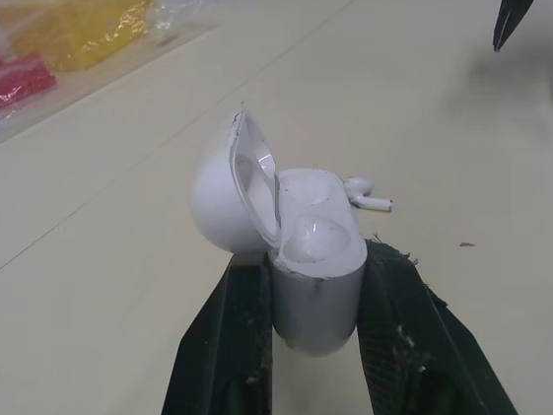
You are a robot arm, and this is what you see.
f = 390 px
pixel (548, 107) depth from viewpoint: 27 centimeters
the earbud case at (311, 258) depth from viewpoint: 7 centimeters
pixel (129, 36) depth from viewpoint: 50 centimeters
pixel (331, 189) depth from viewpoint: 10 centimeters
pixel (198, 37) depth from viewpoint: 48 centimeters
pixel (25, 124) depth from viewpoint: 36 centimeters
